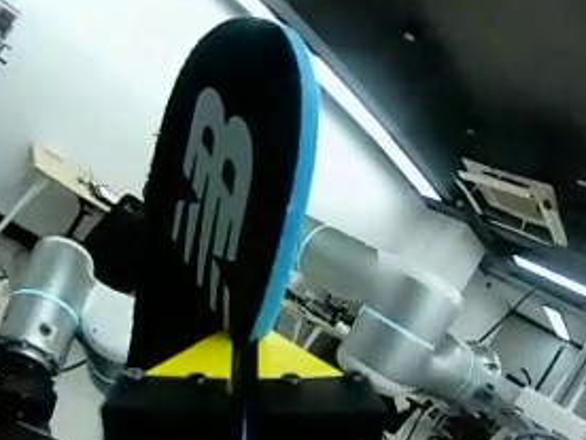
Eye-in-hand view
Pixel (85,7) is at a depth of 272 cm.
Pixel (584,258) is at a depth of 447 cm.
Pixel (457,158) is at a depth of 508 cm.
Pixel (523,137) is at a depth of 440 cm.
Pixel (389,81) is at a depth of 413 cm.
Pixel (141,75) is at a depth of 313 cm.
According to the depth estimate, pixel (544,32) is 284 cm from the camera.
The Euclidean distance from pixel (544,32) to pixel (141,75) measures 316 cm.
